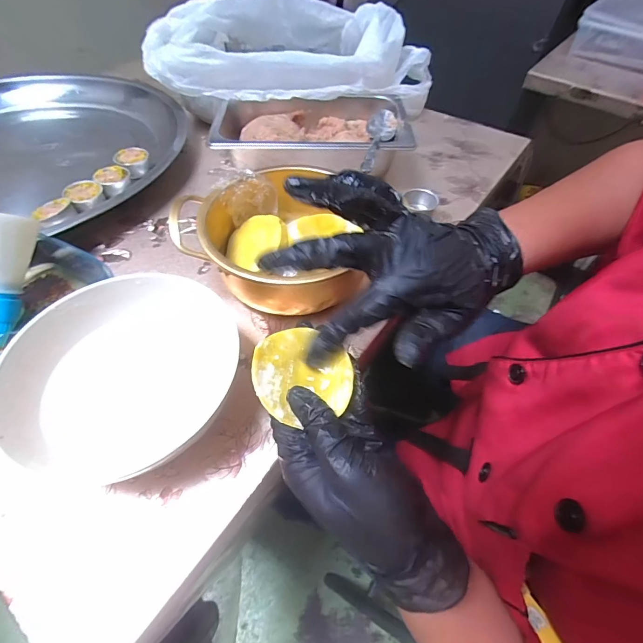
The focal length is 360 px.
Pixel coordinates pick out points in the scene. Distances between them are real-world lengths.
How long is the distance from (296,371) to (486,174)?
454 mm

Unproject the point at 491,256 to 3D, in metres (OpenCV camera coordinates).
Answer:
(0.120, -0.046, 0.254)

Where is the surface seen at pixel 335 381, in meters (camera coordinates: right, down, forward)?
(0.010, 0.040, 0.245)

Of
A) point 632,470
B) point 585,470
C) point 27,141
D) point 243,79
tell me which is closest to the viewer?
point 632,470

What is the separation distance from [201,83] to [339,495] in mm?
550

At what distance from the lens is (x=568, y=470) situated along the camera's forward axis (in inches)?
8.69

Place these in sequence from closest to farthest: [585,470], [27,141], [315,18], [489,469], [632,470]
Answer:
[632,470] < [585,470] < [489,469] < [27,141] < [315,18]

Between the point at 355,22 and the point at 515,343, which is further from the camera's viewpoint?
the point at 355,22

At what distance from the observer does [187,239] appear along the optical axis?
1.384 ft

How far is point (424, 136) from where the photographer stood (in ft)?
1.94

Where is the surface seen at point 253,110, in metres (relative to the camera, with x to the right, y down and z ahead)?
(-0.101, -0.312, 0.524)

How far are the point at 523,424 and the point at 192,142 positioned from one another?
585mm

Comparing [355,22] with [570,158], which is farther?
[570,158]

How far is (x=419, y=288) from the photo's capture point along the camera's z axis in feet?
0.72

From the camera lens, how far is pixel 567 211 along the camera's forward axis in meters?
0.28

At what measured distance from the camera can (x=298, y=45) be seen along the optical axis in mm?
654

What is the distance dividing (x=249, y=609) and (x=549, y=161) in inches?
79.40

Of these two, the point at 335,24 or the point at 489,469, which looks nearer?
the point at 489,469

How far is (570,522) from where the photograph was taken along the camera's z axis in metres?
0.21

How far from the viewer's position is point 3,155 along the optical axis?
0.52 metres

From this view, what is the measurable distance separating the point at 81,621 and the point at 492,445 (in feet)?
1.08

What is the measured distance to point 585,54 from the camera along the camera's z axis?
0.85 meters

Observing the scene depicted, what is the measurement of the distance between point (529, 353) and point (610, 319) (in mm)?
76
